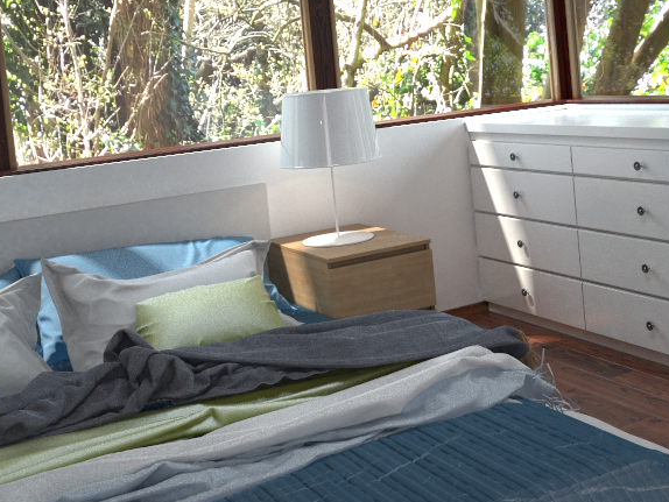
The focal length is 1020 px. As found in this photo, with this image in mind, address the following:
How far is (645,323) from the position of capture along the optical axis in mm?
3722

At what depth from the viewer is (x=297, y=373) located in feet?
9.10

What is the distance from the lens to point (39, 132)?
13.0 ft

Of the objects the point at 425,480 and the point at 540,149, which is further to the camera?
the point at 540,149

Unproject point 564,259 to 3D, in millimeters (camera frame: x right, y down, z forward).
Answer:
(931, 36, 4094)

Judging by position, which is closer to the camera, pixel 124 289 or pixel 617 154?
pixel 124 289

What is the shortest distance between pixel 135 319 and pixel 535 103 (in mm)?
2379

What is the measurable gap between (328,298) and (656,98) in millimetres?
1776

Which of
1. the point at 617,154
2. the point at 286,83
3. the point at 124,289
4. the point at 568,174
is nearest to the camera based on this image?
the point at 124,289

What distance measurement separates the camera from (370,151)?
3.85 metres

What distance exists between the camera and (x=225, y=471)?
2371 millimetres

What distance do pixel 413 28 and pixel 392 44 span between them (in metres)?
0.13

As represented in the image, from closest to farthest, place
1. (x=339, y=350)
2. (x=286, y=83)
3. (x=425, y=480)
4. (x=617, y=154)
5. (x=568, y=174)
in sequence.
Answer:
(x=425, y=480) < (x=339, y=350) < (x=617, y=154) < (x=568, y=174) < (x=286, y=83)

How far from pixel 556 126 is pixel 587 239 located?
0.46 meters

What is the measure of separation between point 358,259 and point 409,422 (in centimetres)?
127

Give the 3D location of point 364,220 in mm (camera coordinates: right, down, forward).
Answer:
(130, -133, 4434)

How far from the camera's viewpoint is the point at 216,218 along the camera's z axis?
4.11 m

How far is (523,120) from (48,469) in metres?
2.65

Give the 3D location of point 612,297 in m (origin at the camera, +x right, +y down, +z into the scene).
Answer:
(1.06, 0.18, 3.87)

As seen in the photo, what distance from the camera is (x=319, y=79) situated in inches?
173

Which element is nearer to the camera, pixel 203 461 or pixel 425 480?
pixel 425 480

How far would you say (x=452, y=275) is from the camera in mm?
4663

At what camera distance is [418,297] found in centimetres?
386
